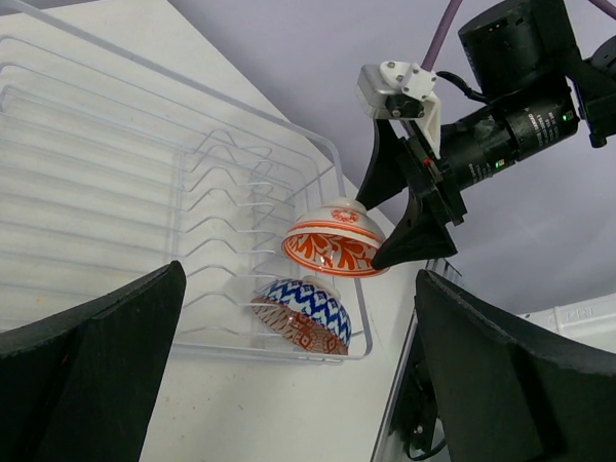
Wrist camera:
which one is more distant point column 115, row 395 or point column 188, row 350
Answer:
point column 188, row 350
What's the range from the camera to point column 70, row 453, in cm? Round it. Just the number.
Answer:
8
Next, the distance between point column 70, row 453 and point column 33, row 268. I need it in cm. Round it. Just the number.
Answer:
36
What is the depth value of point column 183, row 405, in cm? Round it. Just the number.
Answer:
40
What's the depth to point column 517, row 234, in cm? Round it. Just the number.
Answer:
73
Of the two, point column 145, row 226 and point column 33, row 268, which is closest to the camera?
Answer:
point column 33, row 268
